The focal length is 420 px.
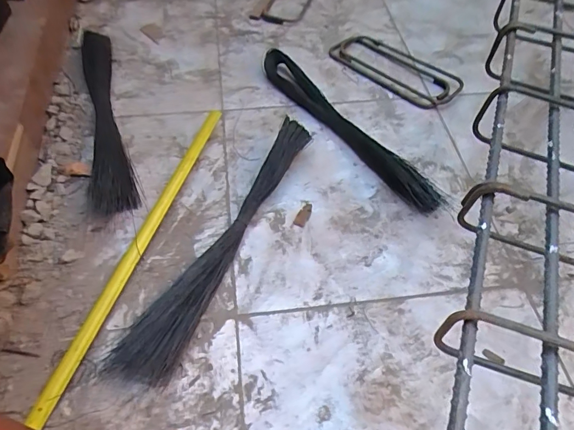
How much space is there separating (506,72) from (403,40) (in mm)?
445

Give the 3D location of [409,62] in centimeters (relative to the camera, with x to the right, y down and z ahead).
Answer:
(25.9, -32.3, 88.9)

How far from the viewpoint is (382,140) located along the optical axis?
75.0cm

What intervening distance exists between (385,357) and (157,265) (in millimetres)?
327

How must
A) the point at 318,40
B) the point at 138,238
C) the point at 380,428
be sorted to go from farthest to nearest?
the point at 318,40 → the point at 138,238 → the point at 380,428

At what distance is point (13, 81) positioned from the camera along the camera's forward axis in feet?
2.245

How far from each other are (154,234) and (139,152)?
0.168m

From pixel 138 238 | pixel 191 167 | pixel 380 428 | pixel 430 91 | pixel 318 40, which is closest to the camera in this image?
pixel 380 428

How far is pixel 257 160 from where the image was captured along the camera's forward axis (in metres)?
0.702

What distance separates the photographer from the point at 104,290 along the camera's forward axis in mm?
547

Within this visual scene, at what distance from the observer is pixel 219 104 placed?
0.791 metres

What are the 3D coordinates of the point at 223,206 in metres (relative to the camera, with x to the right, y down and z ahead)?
(-0.097, -0.013, 0.644)

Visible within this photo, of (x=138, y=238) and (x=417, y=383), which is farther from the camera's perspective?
(x=138, y=238)

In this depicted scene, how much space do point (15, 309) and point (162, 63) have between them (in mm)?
525

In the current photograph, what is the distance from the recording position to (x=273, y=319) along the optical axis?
550 mm

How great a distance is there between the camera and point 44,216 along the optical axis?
607 millimetres

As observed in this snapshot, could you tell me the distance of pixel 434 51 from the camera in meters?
0.916

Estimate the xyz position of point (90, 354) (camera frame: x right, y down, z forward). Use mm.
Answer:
(-238, 170, 511)

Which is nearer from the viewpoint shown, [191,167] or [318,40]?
[191,167]

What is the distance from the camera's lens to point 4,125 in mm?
616

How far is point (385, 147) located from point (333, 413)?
44.0cm

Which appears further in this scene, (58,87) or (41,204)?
(58,87)

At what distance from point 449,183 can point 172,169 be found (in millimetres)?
453
